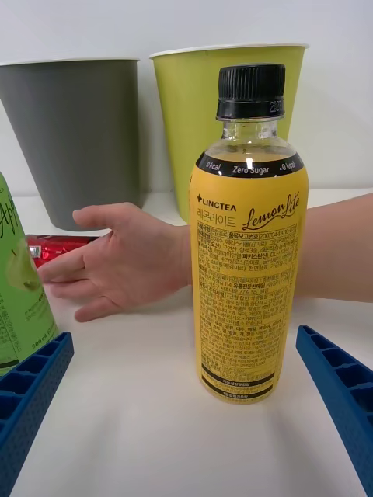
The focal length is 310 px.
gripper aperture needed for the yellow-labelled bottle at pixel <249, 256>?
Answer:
approx. 5.8 cm
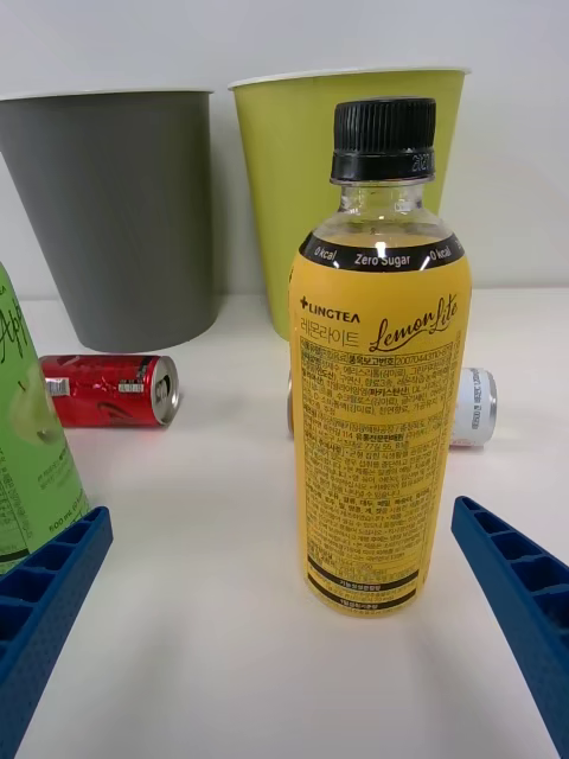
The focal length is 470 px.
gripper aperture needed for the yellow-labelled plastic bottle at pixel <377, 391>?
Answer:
approx. 5.9 cm
